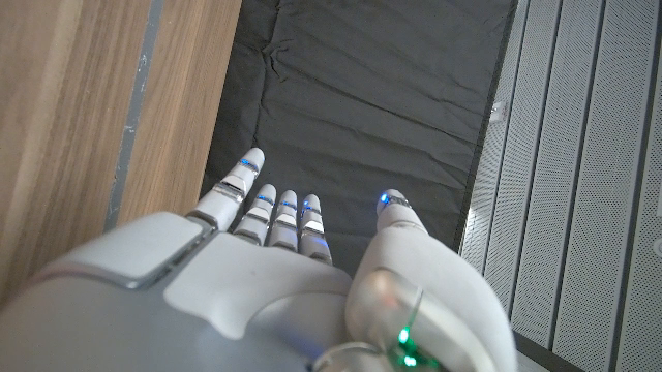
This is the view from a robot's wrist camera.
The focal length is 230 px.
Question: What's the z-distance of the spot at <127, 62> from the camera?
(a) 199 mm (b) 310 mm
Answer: a

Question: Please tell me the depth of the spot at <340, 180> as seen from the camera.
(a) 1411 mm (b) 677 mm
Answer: b

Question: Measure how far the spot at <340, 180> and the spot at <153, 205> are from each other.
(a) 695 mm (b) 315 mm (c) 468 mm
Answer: c

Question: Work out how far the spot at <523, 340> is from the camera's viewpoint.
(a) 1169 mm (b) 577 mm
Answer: a

